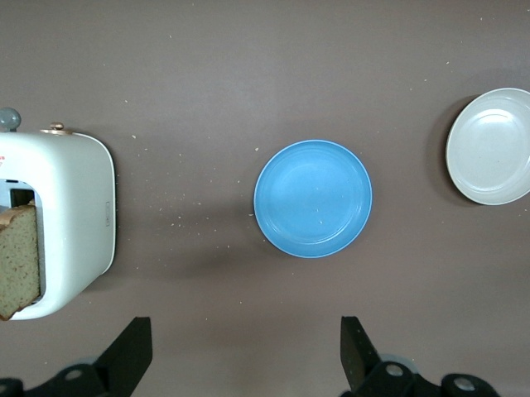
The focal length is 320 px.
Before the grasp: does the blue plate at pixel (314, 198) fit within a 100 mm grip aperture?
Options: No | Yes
No
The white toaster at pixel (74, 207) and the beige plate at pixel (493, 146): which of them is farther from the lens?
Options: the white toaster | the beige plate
the beige plate
